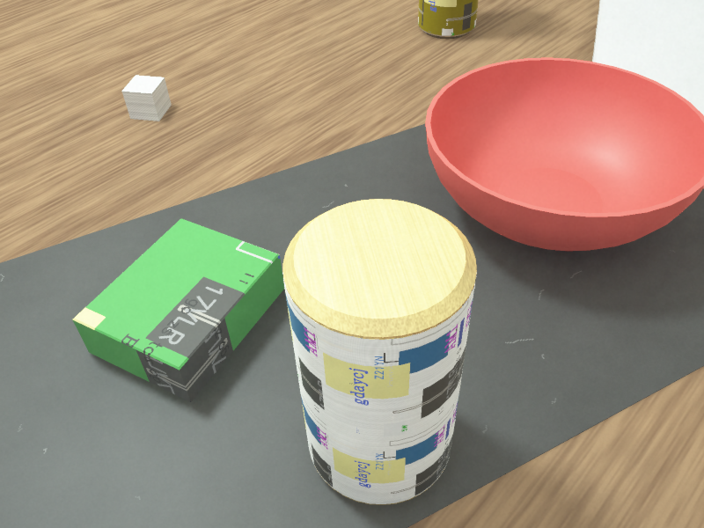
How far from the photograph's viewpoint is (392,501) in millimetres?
280

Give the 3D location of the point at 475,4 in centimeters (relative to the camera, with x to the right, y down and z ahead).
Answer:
(10.9, -22.9, 58.1)

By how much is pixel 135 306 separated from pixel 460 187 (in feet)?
0.598

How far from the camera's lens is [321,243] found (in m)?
0.227

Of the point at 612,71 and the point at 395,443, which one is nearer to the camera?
the point at 395,443

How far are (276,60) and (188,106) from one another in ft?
0.320

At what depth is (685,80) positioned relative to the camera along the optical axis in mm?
506

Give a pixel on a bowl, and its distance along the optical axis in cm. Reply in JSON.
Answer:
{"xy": [566, 151], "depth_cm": 45.2}

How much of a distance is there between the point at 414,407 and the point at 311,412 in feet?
0.147

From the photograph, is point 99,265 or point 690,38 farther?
point 690,38

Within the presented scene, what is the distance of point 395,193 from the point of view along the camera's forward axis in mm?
439

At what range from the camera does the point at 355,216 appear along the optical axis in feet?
0.775

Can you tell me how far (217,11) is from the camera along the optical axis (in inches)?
25.62

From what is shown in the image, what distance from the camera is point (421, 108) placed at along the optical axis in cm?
51.3

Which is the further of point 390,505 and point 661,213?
point 661,213

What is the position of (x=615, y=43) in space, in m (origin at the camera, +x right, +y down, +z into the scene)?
(0.221, -0.185, 0.552)

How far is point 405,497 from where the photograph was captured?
0.919 feet

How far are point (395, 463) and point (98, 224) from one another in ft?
0.882

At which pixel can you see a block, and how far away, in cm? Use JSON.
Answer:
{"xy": [147, 98], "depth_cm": 49.9}
